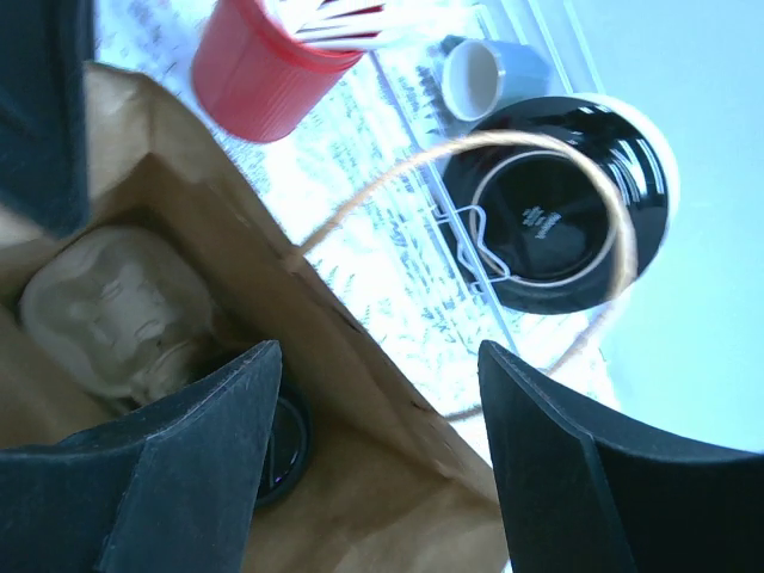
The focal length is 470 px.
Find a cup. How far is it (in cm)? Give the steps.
Location: (490, 74)
Opposite edges: (442, 80), (548, 80)
Apparent span = 548 - 442 = 106 px
Actual span ≈ 12.0 cm
Distance from the camera = focal length * actual span / apparent span = 470 * 12.0 / 106 = 53.2 cm
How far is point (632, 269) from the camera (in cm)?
44.9
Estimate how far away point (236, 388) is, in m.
0.107
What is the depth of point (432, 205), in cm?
54.1
